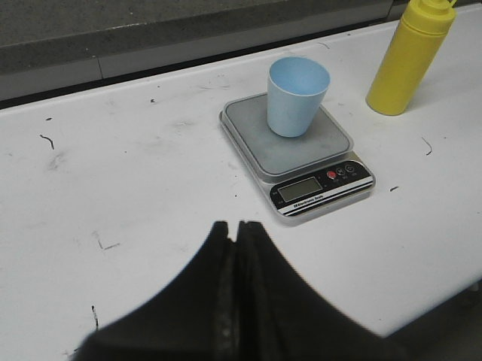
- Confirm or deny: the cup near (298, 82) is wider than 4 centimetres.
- Yep.
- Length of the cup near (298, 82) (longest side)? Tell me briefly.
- The longest visible dimension of the cup near (298, 82) is 10.0 centimetres.
